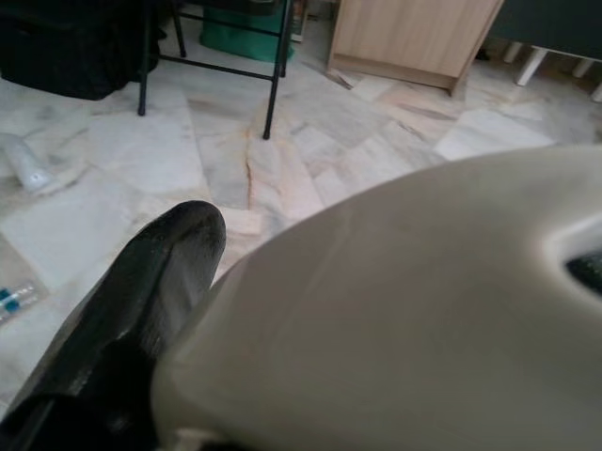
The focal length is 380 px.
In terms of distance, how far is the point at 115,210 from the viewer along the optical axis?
921 mm

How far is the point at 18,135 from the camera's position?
40.37 inches

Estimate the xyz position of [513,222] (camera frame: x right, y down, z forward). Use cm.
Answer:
(4.5, 0.0, 8.0)

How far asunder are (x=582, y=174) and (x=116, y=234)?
93.5 cm

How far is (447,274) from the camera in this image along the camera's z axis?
0.238 ft

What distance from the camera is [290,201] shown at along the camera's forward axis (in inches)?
40.93

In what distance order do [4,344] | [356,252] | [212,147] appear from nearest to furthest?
[356,252] → [4,344] → [212,147]

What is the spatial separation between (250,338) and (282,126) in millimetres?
1240

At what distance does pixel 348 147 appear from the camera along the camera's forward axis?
4.086ft

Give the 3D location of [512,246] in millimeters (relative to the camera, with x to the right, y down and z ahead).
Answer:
(43, 5, 76)

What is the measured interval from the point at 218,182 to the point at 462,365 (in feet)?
3.341

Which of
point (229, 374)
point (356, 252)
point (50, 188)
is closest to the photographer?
point (229, 374)

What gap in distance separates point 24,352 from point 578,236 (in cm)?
87.0

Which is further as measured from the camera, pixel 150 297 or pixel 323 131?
pixel 323 131

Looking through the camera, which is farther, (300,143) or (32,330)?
(300,143)

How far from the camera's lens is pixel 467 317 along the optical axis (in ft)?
0.210

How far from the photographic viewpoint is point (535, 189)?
0.288 ft

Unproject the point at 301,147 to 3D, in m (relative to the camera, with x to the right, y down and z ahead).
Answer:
(0.001, -0.231, 1.202)

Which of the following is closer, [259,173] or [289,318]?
[289,318]

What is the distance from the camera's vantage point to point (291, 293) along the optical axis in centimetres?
7.2

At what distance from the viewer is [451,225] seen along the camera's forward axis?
8.2 cm

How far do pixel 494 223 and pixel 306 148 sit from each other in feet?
3.756
